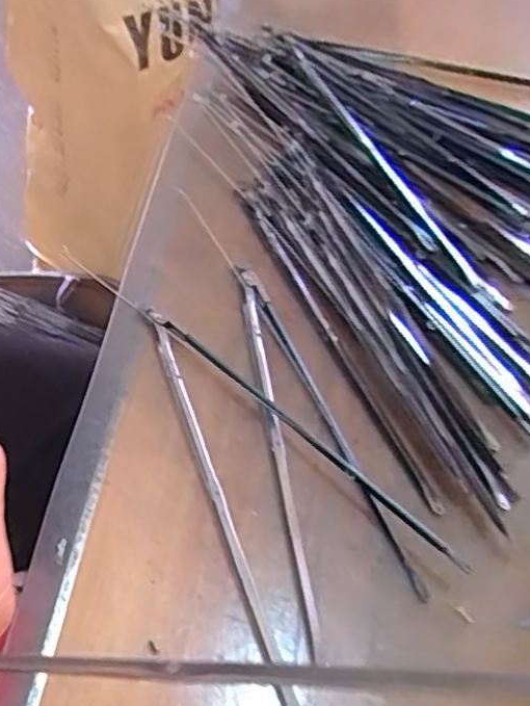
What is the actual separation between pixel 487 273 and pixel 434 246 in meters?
0.028

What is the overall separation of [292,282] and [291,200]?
0.049m

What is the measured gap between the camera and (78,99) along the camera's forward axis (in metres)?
0.887

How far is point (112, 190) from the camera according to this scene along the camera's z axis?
94.3 cm

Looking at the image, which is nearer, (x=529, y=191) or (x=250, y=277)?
(x=250, y=277)

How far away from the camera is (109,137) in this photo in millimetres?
895

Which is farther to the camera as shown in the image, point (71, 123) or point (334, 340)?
point (71, 123)

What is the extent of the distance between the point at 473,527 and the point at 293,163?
203 mm

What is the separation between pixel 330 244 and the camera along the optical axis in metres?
0.342

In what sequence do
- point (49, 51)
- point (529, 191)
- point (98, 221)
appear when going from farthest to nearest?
1. point (98, 221)
2. point (49, 51)
3. point (529, 191)

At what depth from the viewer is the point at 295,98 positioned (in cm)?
39.9

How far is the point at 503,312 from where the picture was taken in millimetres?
340

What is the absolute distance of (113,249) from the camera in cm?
101.0

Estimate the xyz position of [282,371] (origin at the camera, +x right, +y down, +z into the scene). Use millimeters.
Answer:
(5, 11, 295)

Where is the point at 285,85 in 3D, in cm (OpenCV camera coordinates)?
(0.4, -13.4, 40.5)

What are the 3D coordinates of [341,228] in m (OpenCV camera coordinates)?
(0.031, -0.053, 0.349)

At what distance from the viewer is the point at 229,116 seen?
0.386 metres

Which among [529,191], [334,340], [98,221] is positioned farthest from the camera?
[98,221]

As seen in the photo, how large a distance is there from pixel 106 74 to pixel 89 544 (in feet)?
2.400

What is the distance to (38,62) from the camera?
88.3 centimetres

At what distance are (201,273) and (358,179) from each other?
0.097 metres

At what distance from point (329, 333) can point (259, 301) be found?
35 mm

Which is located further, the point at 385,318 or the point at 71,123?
the point at 71,123
